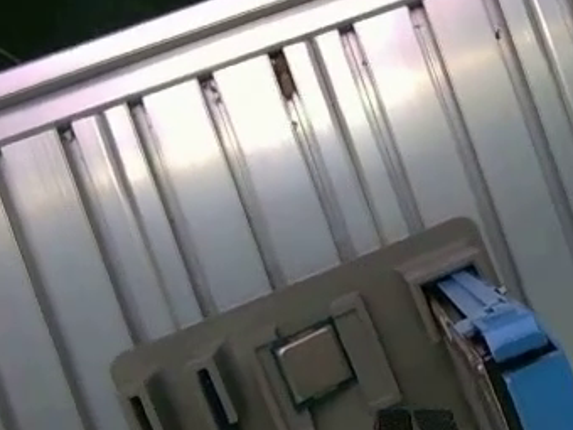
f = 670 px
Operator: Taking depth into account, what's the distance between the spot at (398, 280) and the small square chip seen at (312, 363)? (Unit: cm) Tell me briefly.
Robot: Close to 6.1cm.
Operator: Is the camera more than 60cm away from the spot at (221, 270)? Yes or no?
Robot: No
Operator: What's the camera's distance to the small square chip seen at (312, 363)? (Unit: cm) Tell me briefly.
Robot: Depth: 34.7cm.
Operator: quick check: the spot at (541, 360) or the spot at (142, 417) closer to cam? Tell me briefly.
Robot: The spot at (541, 360) sits closer.
